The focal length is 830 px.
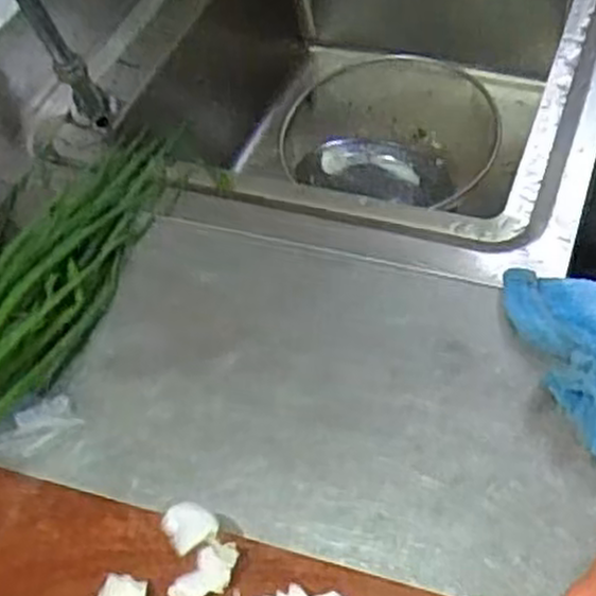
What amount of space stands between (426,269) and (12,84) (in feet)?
1.543

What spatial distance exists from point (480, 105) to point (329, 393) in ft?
1.714

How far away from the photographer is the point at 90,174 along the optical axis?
2.680 ft

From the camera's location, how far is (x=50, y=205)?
0.794 meters

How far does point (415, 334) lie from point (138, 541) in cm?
25.6

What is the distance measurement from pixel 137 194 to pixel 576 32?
48.4cm

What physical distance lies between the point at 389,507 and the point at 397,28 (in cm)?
84.6

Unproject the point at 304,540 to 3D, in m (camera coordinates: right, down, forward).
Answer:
(0.007, 0.165, 0.573)

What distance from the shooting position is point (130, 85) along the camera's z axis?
910 millimetres

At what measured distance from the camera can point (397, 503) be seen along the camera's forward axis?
57.2 cm

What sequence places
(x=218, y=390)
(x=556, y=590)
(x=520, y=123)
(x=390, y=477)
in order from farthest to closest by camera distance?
(x=520, y=123), (x=218, y=390), (x=390, y=477), (x=556, y=590)

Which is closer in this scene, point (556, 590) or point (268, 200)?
point (556, 590)

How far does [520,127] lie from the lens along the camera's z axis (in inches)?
42.67

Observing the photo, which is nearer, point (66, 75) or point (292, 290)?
point (292, 290)

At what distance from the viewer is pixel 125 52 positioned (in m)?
0.905

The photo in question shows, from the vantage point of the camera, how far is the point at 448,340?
65.7 centimetres

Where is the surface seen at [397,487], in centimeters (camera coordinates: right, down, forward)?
(7.0, 13.2, 57.8)

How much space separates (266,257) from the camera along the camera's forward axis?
0.730 metres

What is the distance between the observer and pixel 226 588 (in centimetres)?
52.6

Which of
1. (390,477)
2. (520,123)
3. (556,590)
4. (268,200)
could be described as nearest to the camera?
(556,590)

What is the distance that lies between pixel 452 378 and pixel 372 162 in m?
0.486

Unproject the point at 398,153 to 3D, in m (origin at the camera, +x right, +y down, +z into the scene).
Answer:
(0.132, -0.188, 1.072)
